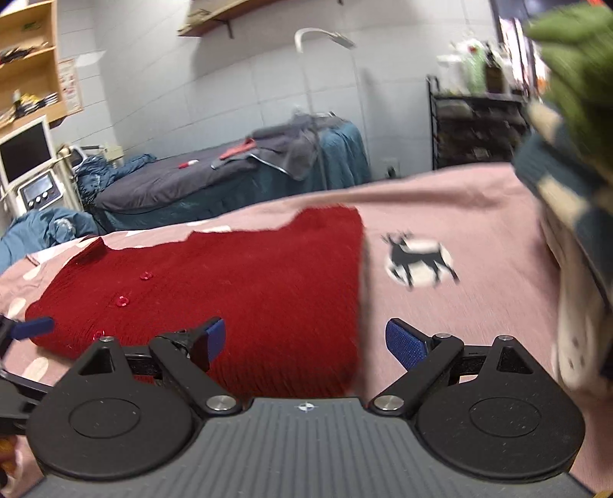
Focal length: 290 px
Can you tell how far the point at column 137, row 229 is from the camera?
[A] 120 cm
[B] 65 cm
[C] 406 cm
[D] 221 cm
[A]

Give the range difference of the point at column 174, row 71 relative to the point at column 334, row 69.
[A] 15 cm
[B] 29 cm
[B]

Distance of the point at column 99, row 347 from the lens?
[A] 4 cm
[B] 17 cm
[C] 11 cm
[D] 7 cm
[D]

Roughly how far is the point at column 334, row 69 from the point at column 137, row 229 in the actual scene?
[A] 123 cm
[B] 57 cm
[A]

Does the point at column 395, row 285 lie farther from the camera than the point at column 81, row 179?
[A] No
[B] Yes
[A]

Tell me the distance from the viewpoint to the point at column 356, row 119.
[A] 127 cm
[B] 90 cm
[A]

